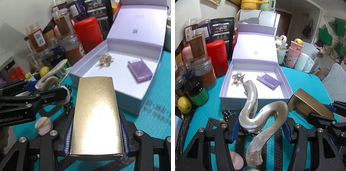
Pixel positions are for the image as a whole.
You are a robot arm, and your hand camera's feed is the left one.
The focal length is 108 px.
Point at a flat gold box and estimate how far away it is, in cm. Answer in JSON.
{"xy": [97, 112], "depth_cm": 10.2}
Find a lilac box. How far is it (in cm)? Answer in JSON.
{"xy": [127, 98], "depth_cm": 21.0}
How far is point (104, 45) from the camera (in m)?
0.407
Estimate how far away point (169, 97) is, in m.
0.227
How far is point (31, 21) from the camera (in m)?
0.331
